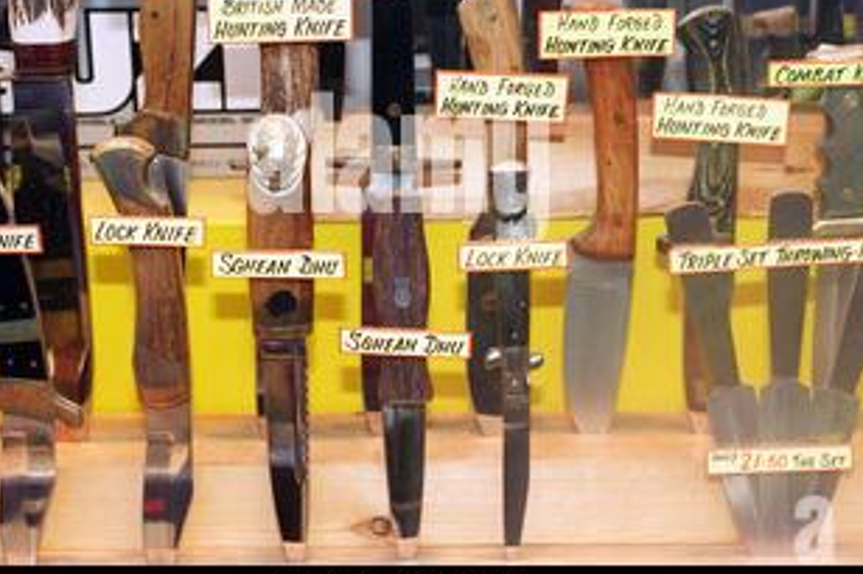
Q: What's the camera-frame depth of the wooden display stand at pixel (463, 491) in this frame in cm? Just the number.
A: 120.0
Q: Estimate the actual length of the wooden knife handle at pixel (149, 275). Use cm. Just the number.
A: 13.1
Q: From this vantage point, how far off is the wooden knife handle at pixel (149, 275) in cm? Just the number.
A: 116.8
